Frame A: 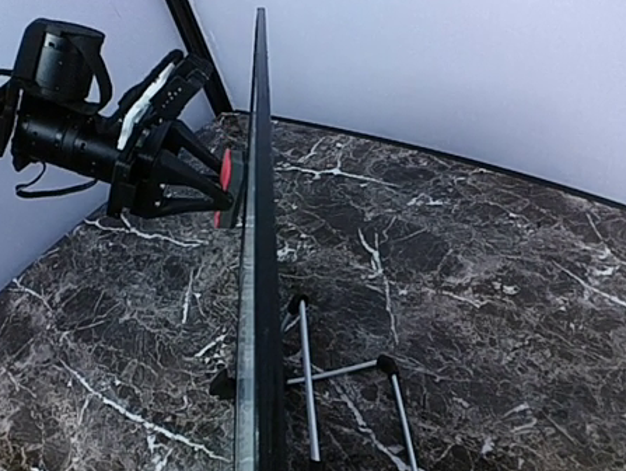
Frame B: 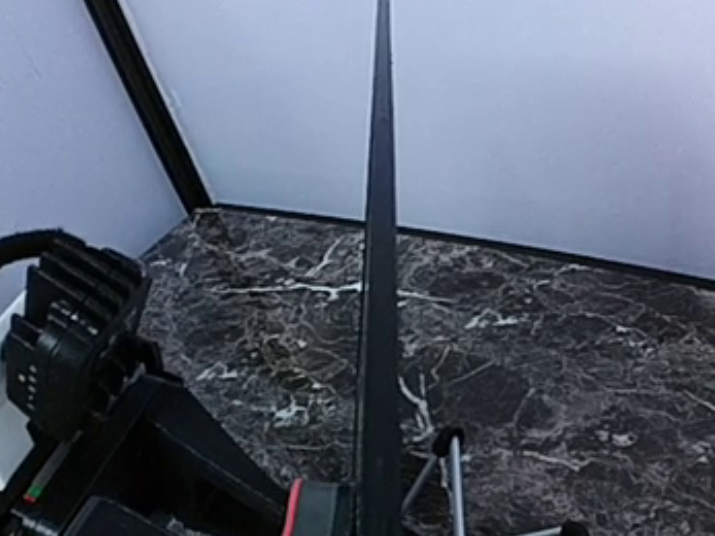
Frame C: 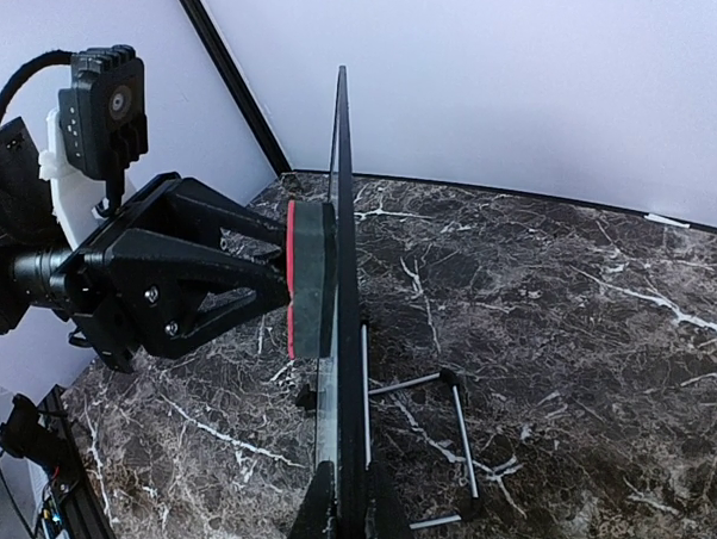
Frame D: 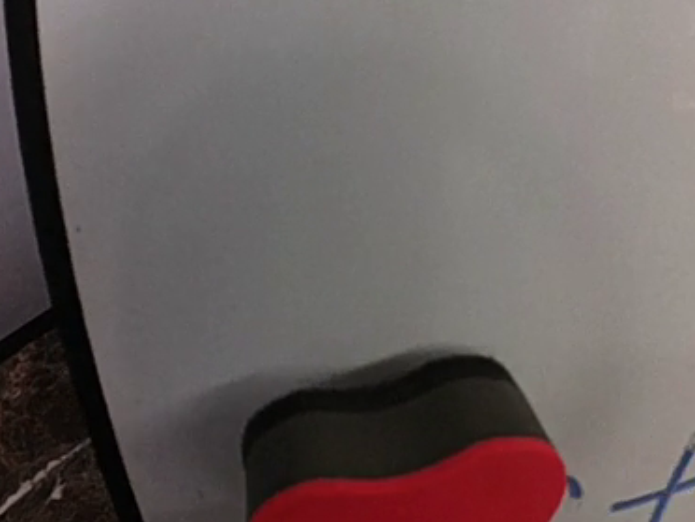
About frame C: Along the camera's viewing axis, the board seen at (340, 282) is 0.118 meters out.
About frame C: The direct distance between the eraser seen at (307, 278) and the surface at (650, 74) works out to 0.458 meters.
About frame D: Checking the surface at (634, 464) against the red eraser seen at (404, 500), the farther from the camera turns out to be the surface at (634, 464).
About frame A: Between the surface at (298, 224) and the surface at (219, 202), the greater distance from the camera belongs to the surface at (298, 224).
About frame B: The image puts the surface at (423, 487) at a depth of 0.459 meters.
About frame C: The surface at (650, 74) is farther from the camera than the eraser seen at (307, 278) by 0.187 meters.
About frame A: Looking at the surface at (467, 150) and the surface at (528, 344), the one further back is the surface at (467, 150).
